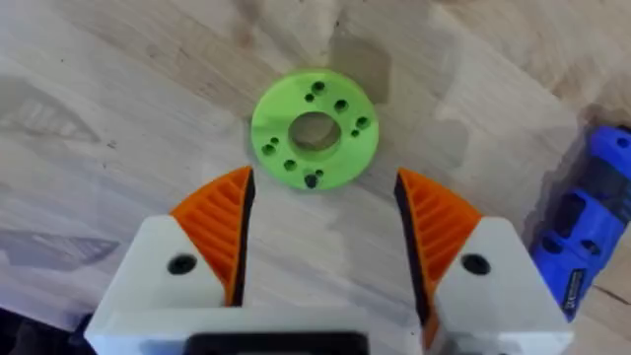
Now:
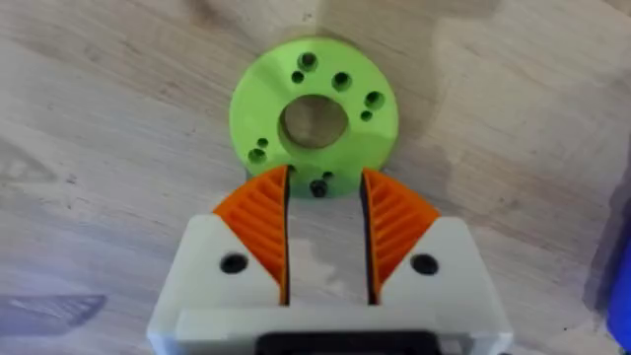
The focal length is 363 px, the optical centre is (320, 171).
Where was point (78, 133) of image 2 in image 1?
[126, 110]
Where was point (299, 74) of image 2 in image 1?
[311, 95]
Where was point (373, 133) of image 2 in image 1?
[358, 146]
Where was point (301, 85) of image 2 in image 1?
[311, 103]
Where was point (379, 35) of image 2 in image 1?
[373, 75]
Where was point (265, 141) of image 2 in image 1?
[277, 140]
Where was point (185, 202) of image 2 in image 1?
[201, 176]
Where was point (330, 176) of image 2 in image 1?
[321, 173]
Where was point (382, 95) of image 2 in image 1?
[369, 120]
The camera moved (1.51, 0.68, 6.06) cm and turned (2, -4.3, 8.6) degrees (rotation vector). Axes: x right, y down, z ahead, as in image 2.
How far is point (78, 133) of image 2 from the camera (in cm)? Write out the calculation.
Match in image 1: (126, 110)
Lens distortion: small
Corrected for the turn = (126, 110) rotated by (-2, 4.3, -8.6) degrees = (155, 151)
Shift in x = 155 - 78 = 77 px
Pixels from centre = 155 - 320 = -165 px
Depth = (focal length * move right - pixels from centre * move ahead) / shift = (363 * 1.51 - (-165) * 6.06) / 77 = (548.13 - (-999.9)) / 77 = 1548.03 / 77 = 20.1 cm
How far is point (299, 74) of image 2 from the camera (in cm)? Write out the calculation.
Match in image 1: (311, 95)
Lens distortion: small
Corrected for the turn = (311, 95) rotated by (-2, 4.3, -8.6) degrees = (328, 108)
Shift in y = 108 - 74 = 34 px
Pixels from centre = 108 - 171 = -63 px
Depth = (focal length * move down - pixels from centre * move ahead) / shift = (363 * 0.68 - (-63) * 6.06) / 34 = (246.84 - (-381.78)) / 34 = 628.62 / 34 = 18.5 cm
